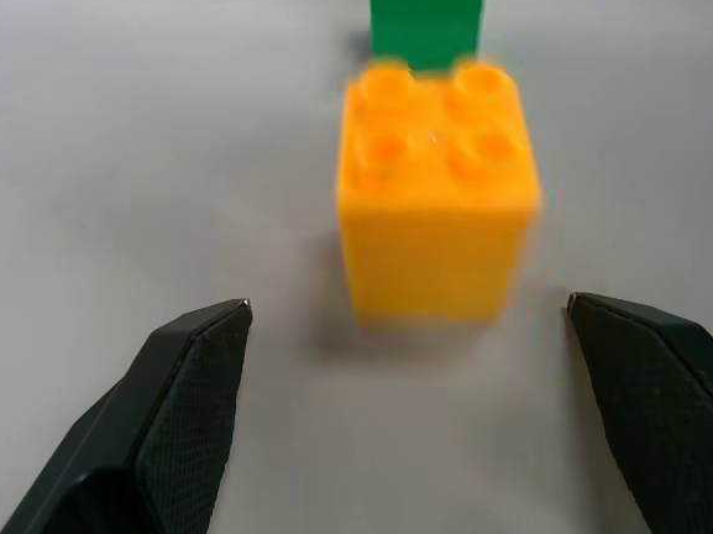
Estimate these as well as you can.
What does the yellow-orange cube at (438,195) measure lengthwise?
I'd say 4.6 centimetres.
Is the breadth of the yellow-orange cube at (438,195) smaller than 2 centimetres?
no
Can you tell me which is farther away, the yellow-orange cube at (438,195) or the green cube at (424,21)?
My answer is the green cube.
